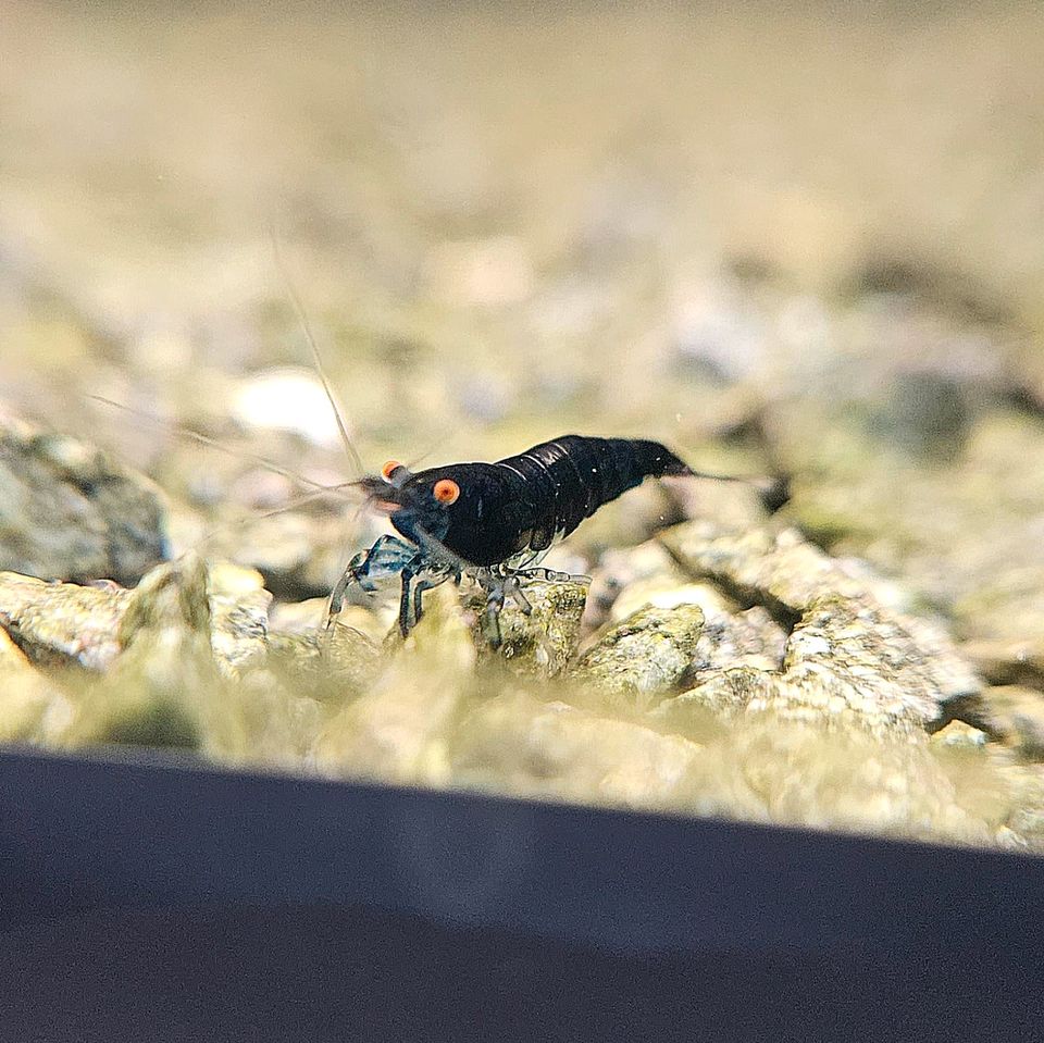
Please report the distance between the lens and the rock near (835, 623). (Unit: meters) About 0.039 m
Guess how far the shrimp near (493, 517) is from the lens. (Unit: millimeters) About 45 mm
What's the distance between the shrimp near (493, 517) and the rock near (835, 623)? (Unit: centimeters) About 1.7 cm
